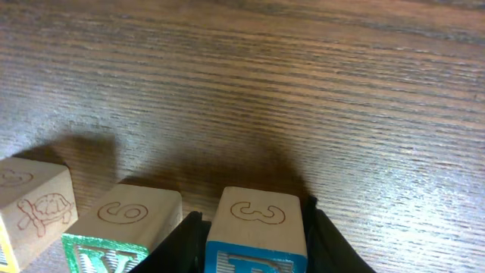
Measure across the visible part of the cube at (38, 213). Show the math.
Actual size ≈ 3.8 cm
Opposite edges: (38, 161), (38, 255)
Size in pixels = 255 − 161 = 94 px
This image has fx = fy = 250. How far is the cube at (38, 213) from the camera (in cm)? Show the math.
Depth = focal length × actual size / size in pixels = 250 × 3.8 / 94 = 10.1 cm
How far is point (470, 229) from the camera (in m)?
0.094
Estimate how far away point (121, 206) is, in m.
0.092
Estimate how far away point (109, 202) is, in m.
0.094
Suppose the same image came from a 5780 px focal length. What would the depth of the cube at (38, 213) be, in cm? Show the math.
Depth = focal length × actual size / size in pixels = 5780 × 3.8 / 94 = 233.7 cm
